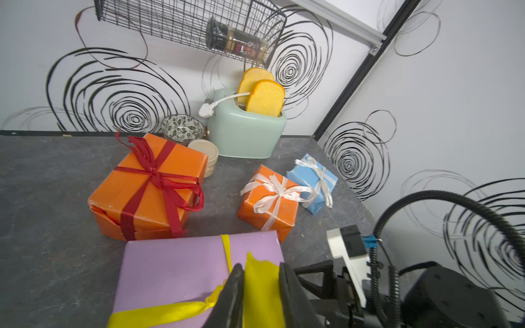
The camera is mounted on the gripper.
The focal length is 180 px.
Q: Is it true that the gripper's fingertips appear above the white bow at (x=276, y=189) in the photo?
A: No.
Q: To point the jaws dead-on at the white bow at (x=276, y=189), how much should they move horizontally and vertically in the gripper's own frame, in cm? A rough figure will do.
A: Go 4 centimeters to the right and 18 centimeters down.
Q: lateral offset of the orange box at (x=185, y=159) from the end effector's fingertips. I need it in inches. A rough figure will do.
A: I'd say 6 inches to the left.
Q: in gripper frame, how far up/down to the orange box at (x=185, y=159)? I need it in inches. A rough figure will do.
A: It's 3 inches down.
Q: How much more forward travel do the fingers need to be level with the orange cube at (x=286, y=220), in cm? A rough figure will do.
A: 27 centimeters ahead.
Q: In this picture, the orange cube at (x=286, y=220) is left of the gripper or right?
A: Right, that's it.
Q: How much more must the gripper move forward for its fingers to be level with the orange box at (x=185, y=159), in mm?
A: Around 299 millimeters to go.
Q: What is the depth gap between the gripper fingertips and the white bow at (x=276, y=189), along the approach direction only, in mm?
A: The white bow at (x=276, y=189) is 331 millimeters ahead.
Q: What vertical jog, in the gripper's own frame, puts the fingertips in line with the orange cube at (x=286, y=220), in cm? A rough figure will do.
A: Go 22 centimeters down.
